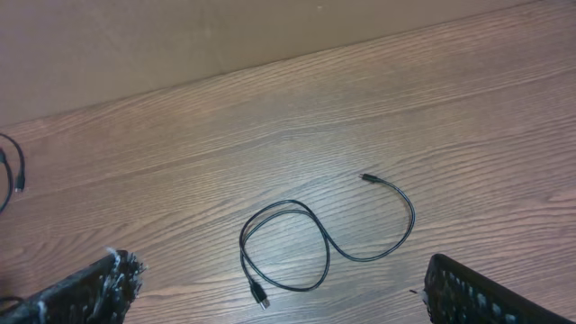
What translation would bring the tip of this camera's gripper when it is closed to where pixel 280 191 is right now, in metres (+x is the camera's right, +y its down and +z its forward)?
(-0.009, 0.017, 0.409)

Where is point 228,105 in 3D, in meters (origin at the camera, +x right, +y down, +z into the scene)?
(-0.111, -0.107, 0.565)

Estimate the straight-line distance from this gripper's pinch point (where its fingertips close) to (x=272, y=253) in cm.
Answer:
39.5

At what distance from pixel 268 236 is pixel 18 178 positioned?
0.493 m

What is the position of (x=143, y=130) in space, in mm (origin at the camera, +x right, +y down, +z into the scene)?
(-275, -60, 563)

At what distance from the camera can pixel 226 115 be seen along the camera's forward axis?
0.559 m

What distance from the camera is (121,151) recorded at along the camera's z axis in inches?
21.71

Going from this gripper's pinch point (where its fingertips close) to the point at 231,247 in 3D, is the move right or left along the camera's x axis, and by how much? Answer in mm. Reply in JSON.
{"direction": "left", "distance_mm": 88}

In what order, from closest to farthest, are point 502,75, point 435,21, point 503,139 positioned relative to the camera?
point 503,139 < point 502,75 < point 435,21

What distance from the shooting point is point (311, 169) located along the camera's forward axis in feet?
1.679

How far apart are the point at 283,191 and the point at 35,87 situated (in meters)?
0.476

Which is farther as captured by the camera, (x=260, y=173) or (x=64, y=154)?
(x=64, y=154)

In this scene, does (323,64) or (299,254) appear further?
(323,64)

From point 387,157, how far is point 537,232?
25.3 cm

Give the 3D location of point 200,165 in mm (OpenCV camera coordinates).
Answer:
(-155, 8, 530)

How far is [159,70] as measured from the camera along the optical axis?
54.4cm

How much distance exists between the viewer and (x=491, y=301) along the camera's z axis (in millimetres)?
66

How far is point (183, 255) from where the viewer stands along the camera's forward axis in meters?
0.482

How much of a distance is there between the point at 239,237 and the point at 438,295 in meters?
0.422

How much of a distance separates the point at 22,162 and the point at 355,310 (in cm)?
66.7

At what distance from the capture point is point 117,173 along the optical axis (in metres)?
0.538

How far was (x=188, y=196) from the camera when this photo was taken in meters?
0.513

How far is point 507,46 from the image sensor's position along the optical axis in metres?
0.559

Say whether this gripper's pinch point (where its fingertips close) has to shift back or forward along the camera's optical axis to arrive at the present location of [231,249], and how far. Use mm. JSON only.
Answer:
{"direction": "forward", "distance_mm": 384}

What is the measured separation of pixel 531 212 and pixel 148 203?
25.03 inches

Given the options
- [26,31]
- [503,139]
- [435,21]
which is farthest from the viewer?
[435,21]

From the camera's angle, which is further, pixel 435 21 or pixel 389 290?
pixel 435 21
